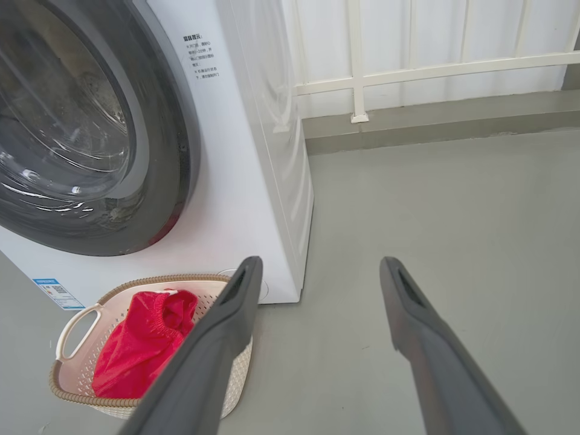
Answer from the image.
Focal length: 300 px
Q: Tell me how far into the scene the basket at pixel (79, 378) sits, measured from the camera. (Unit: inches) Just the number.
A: 19.9
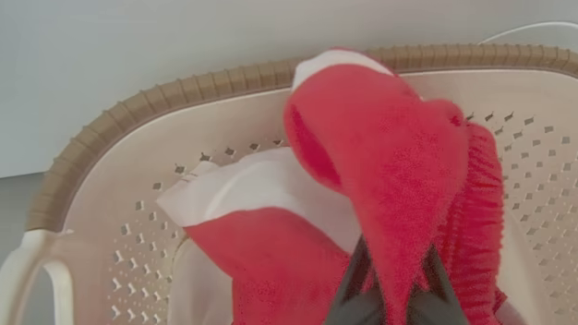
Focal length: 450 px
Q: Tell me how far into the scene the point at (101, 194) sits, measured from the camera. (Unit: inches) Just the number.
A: 9.2
